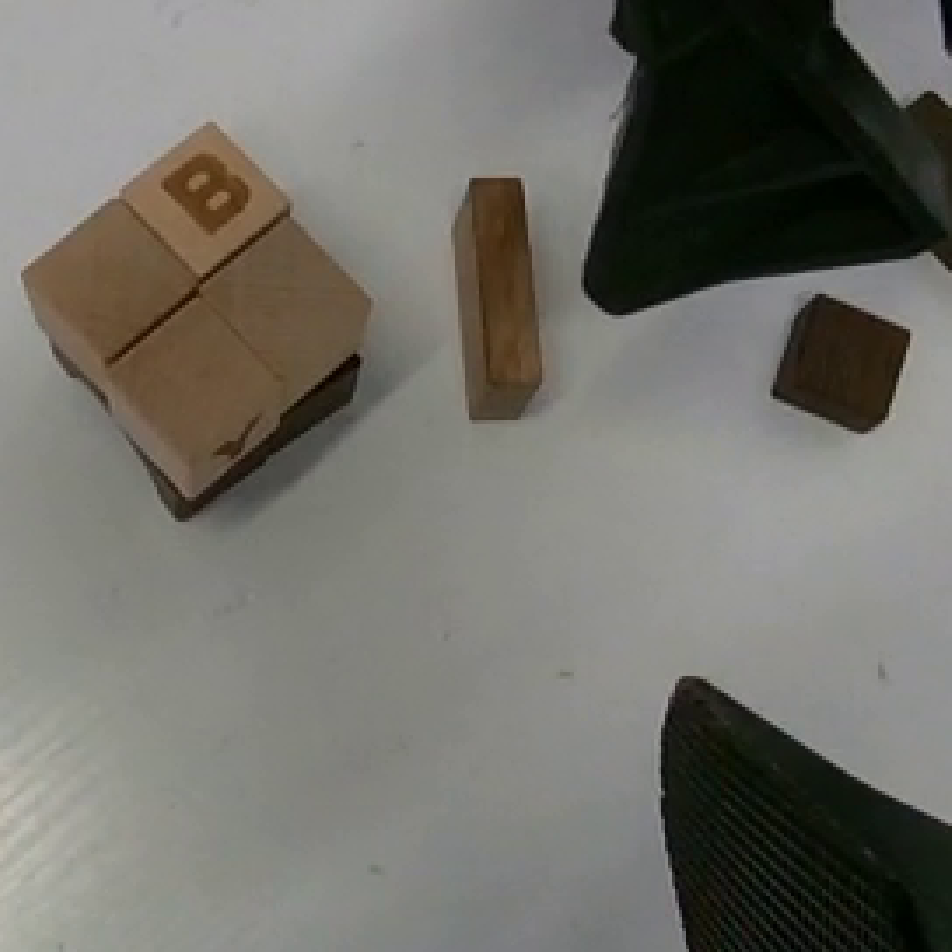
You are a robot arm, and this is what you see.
### Width across the small dark cube at (841, 351), please. Reply in plain English.
The small dark cube at (841, 351) is roughly 0.031 m across.

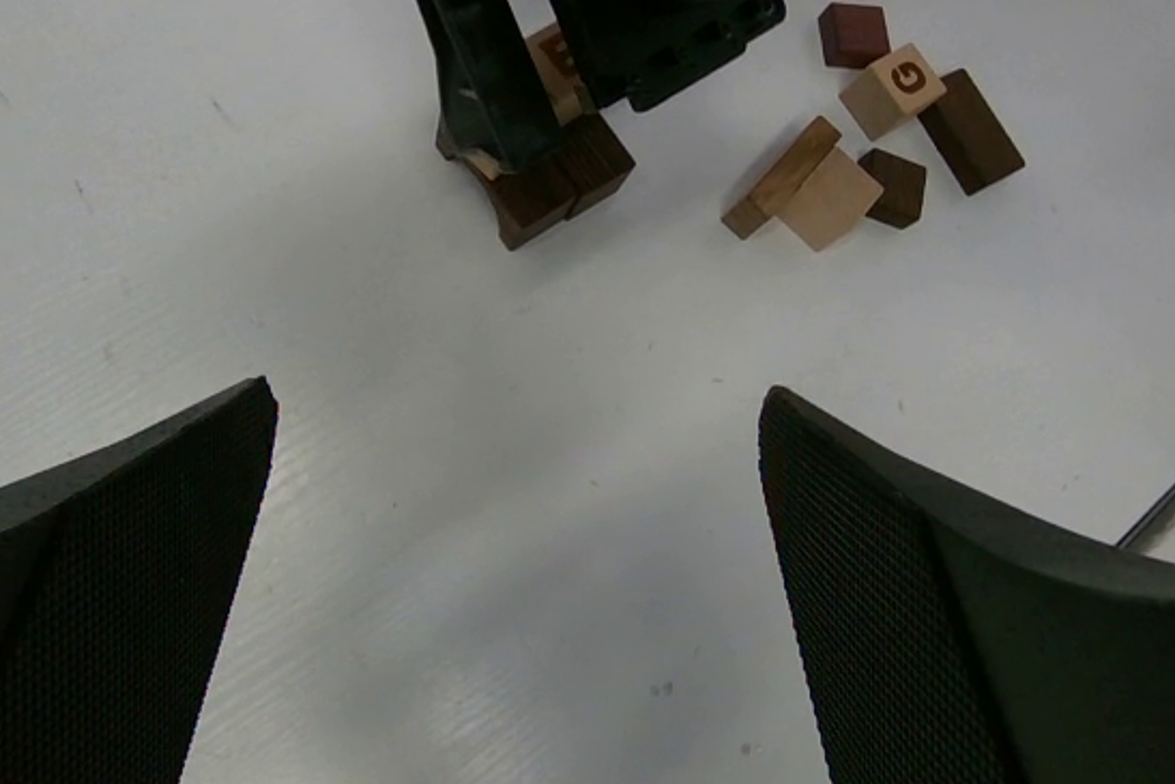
### Width across the dark brown block at (961, 121), please. Reply in plain English.
The dark brown block at (961, 121) is roughly 0.033 m across.

